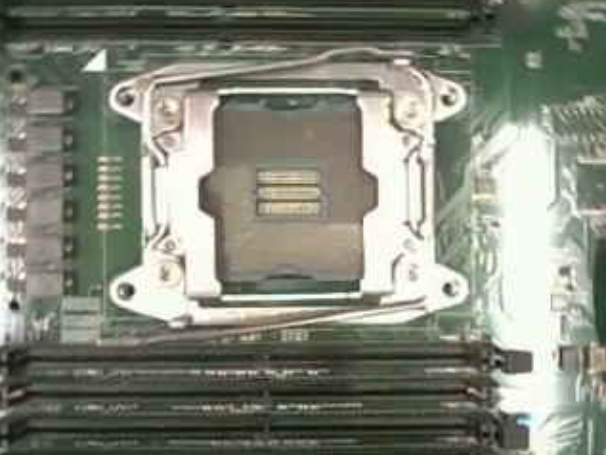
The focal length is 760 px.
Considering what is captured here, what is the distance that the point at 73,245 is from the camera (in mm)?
217

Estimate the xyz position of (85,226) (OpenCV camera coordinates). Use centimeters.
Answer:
(-6.3, 0.0, 21.7)

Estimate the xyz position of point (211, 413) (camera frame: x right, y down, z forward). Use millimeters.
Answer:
(-26, 54, 217)

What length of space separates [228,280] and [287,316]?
0.020m

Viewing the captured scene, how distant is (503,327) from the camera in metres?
0.220

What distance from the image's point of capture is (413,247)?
0.707 feet

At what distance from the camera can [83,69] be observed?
0.218 m

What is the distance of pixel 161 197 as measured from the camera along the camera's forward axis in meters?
0.214

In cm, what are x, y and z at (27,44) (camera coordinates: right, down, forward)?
(-8.0, -5.3, 21.7)

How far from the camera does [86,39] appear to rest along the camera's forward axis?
0.218 meters

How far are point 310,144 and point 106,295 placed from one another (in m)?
0.073

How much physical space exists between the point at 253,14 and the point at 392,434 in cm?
12.8

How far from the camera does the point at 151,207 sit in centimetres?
21.4

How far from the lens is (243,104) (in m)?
0.216

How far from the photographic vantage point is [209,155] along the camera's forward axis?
21.1cm

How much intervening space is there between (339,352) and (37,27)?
5.03 inches

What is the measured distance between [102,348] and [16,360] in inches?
0.93

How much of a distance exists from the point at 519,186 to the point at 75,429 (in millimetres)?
146
